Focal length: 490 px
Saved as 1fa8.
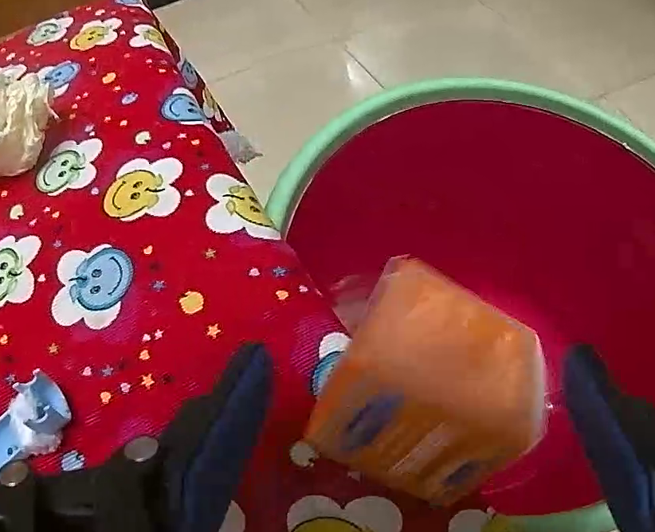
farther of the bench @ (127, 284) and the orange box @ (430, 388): bench
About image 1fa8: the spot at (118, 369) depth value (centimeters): 16.1
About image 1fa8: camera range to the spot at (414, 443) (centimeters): 11.5
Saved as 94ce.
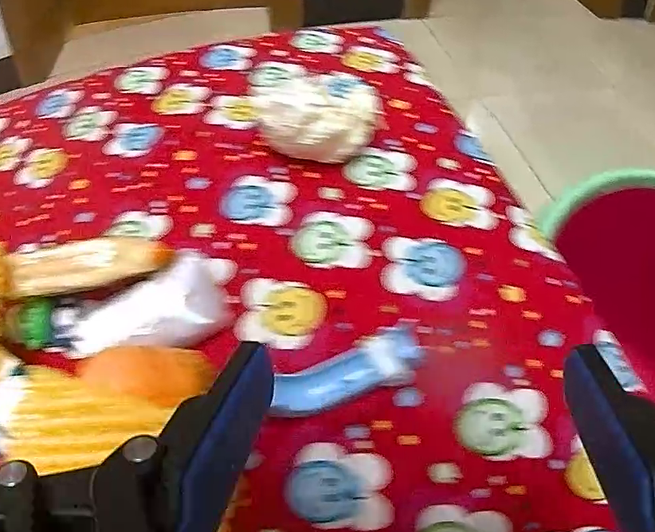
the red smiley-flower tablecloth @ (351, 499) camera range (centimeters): 17.7
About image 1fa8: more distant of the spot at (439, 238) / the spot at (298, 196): spot at (439, 238)
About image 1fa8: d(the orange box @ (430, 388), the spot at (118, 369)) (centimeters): 11.2
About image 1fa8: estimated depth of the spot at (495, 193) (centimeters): 31.2
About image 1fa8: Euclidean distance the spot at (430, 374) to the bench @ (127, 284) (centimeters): 12.3
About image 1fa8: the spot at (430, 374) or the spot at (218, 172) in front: spot at (430, 374)
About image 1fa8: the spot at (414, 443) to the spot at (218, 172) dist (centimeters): 14.2
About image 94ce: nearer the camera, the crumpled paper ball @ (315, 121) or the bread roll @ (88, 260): bread roll
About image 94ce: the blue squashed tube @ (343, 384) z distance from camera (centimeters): 19.5
